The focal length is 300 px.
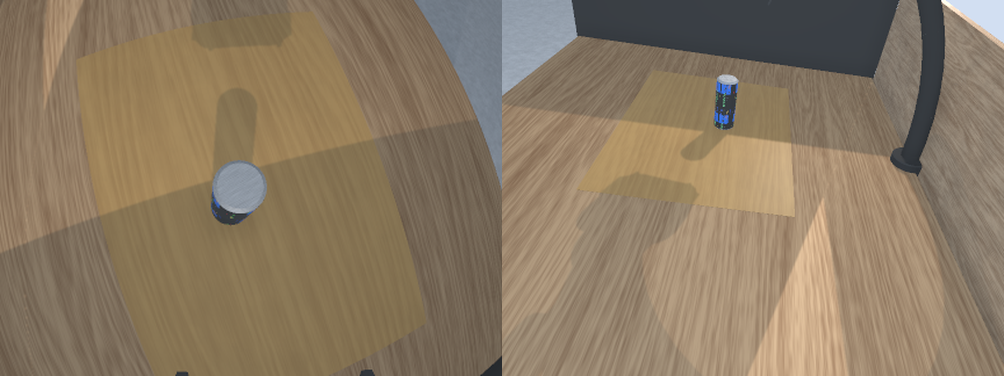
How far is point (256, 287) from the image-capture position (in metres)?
0.400

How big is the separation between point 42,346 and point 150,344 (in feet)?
0.591

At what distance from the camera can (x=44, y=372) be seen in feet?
1.061

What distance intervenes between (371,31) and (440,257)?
0.466 m

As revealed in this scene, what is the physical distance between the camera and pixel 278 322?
0.393 m

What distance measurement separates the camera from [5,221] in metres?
0.364

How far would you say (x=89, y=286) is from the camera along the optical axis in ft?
1.203

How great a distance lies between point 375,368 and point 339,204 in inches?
10.84

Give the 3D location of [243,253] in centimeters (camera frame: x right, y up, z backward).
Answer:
(-1.1, -9.0, -40.7)

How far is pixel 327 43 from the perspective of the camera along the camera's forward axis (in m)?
0.507

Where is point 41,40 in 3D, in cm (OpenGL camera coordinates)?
(-39.5, 29.1, -43.4)

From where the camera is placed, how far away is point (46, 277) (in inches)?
14.11

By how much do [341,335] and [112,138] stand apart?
451mm

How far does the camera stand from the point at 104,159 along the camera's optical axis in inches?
16.02

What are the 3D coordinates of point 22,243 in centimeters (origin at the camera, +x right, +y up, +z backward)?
(-34.9, -7.1, -36.2)

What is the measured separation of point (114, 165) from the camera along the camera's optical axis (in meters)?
0.407
